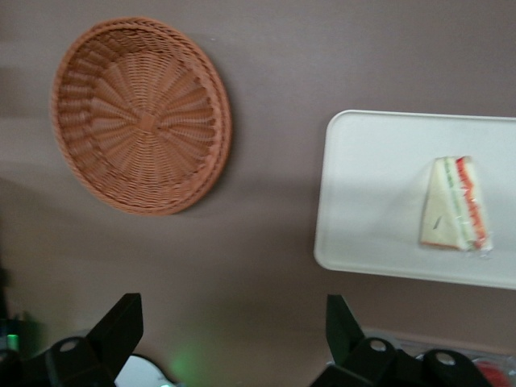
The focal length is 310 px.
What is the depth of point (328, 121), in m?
0.48
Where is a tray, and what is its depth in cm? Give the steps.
Pixel: (371, 193)
Endpoints: (414, 278), (422, 114)
Size in pixels = sqrt((422 - 414)**2 + (278 - 114)**2) = 164 px
Real size ~ 26.9 cm
Depth = focal length * real size / size in pixels = 310 * 26.9 / 164 = 50.8 cm
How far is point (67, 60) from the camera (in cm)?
46.2
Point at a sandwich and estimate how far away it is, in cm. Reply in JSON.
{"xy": [455, 215], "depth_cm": 42.0}
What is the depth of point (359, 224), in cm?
51.7
